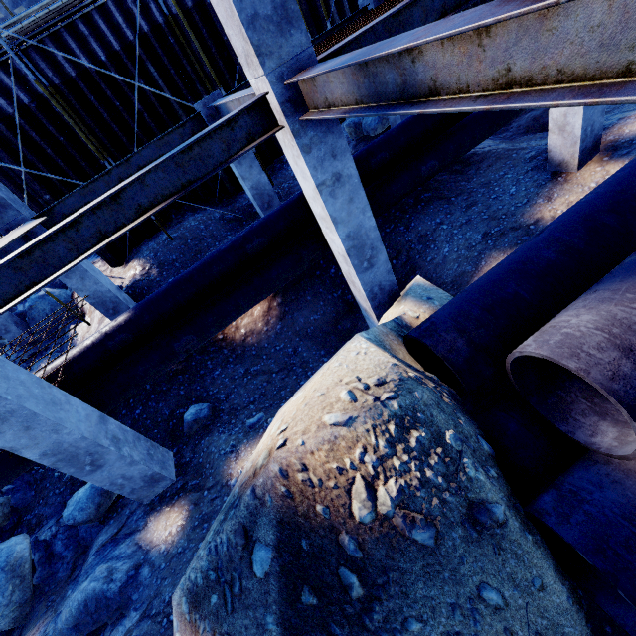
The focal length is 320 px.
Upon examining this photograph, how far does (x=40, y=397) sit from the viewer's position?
13.3 ft

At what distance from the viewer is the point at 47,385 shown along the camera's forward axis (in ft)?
14.0

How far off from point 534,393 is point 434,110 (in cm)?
247

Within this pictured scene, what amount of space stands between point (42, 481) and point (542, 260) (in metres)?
10.4

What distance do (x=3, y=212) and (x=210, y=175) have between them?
6.10 meters

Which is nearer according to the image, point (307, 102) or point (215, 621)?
point (215, 621)

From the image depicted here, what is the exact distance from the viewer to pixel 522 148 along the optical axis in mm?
7672

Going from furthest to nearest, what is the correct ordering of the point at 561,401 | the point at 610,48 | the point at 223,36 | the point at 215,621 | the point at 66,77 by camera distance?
the point at 223,36, the point at 66,77, the point at 561,401, the point at 215,621, the point at 610,48

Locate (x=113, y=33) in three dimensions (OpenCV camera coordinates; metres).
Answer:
(-5.90, -8.22, 9.18)

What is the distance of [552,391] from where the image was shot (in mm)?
2852

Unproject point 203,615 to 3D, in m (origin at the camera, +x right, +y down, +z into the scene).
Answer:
(-0.65, 1.69, 1.81)

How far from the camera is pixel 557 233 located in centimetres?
329

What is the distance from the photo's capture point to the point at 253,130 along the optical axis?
12.2ft

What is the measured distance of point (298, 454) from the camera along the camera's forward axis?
5.90ft

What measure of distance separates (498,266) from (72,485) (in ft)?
30.5

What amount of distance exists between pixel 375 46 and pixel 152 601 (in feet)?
22.1

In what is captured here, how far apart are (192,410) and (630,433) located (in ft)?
23.6

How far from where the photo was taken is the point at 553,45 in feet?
4.59

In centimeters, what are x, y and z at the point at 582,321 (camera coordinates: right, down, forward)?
(191, 3, 229)

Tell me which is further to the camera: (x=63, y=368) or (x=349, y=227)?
(x=63, y=368)

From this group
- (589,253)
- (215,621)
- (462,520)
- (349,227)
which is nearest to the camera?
(215,621)

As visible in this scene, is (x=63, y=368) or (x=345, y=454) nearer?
(x=345, y=454)

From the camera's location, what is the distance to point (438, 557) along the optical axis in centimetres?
203
